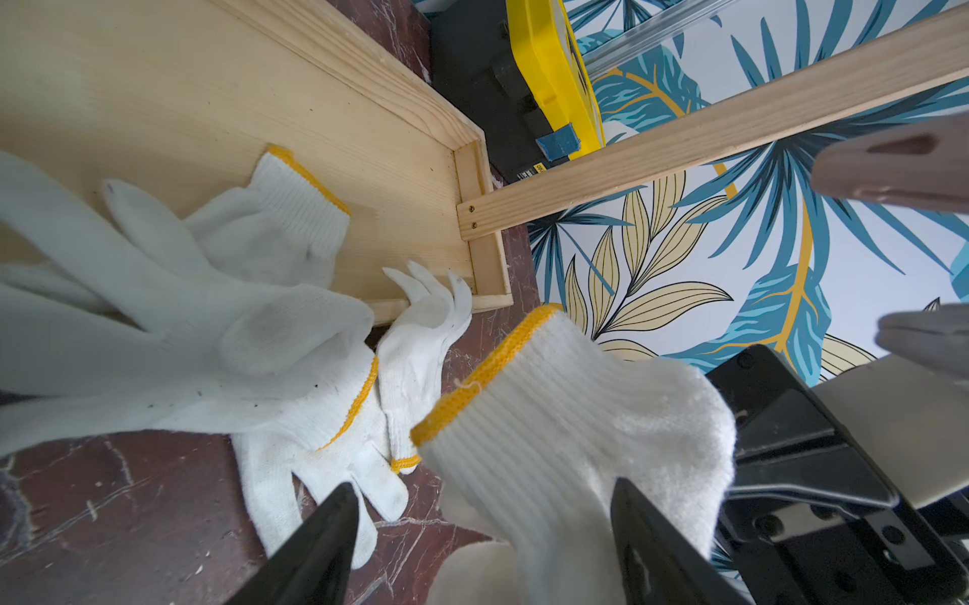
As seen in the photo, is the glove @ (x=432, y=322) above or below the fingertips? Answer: In the photo, the glove @ (x=432, y=322) is above the fingertips.
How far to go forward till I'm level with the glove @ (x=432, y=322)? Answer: About 16.1cm, forward only.
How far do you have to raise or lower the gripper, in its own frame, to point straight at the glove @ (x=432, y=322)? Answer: Go 4.2cm down.
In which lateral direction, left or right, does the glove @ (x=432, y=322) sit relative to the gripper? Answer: Left.
